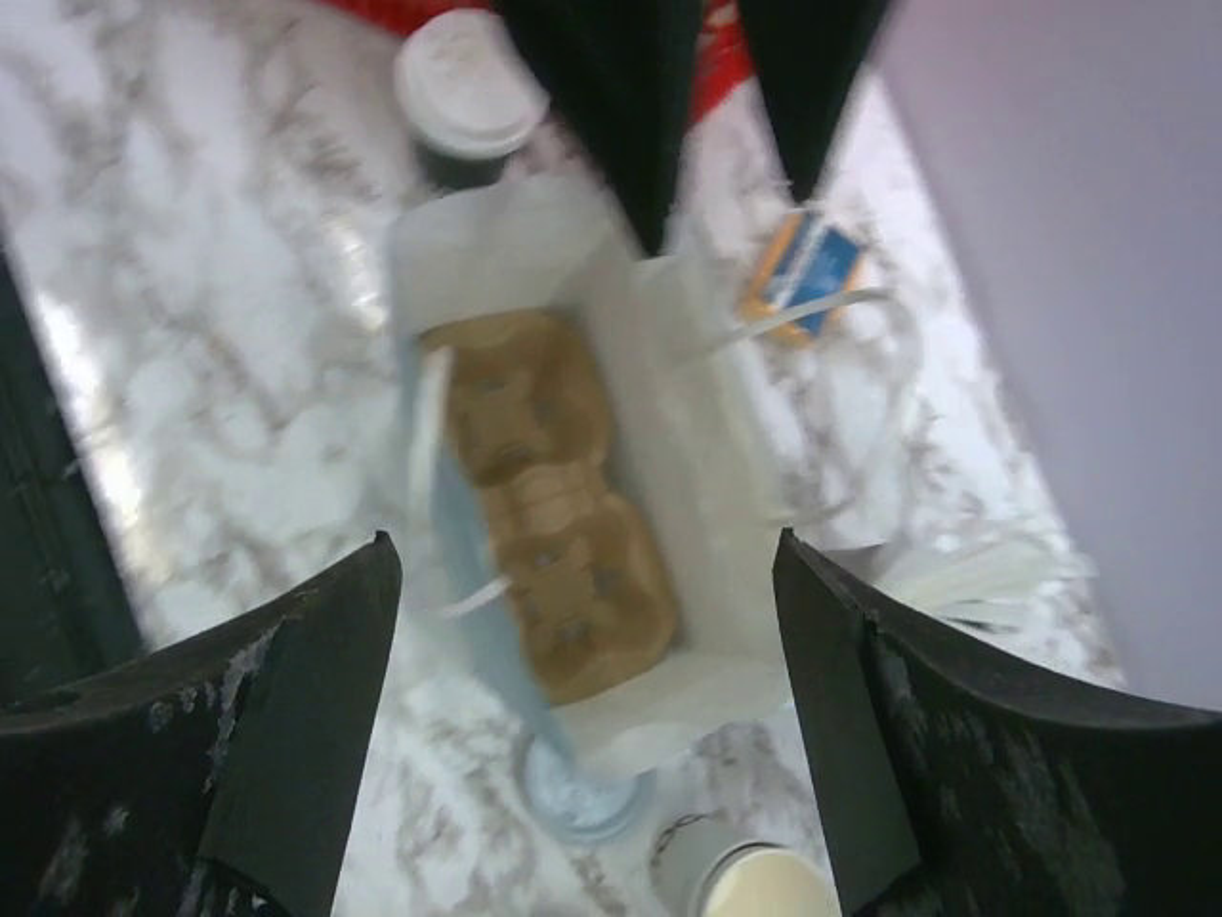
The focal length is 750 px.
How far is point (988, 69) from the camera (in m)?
0.604
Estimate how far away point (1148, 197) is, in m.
0.528
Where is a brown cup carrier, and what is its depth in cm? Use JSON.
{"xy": [527, 411], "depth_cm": 46.0}
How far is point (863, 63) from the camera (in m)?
0.224
